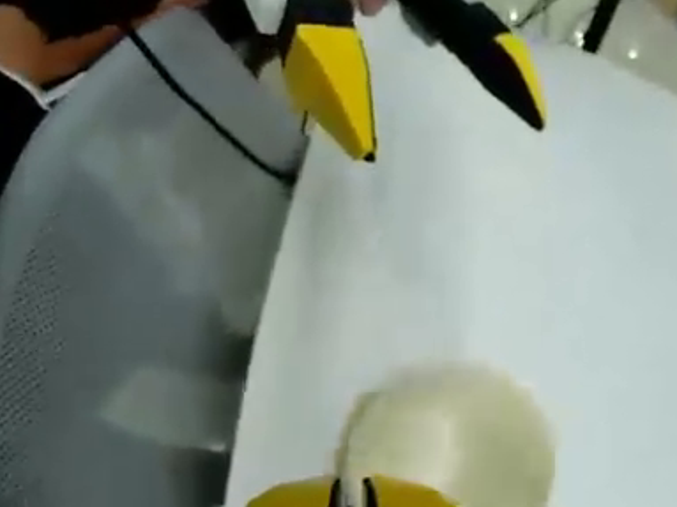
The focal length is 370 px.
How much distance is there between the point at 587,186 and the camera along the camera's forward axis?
291 millimetres

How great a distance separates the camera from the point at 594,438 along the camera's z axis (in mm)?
196

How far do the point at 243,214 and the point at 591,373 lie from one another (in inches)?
11.04

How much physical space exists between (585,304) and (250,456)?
266mm

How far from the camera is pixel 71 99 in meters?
0.165

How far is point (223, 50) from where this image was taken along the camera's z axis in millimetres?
242

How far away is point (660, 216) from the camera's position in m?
0.276

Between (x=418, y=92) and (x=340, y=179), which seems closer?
(x=340, y=179)

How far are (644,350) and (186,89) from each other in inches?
15.30

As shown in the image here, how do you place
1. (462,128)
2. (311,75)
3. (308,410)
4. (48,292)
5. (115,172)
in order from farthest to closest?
(462,128) > (308,410) > (115,172) > (48,292) > (311,75)

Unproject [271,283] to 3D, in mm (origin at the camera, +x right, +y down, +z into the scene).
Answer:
(-47, 21, 262)

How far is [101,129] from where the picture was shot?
0.179 metres

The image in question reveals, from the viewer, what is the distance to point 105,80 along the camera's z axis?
17.6 centimetres

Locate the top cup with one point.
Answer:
(462,433)

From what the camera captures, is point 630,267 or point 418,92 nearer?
point 630,267

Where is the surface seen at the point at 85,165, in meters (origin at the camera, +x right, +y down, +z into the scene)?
(-0.141, -0.056, 0.174)

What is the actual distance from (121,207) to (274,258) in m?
0.130

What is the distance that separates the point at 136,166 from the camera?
0.652 ft

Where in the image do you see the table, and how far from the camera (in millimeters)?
(612, 239), 265 millimeters
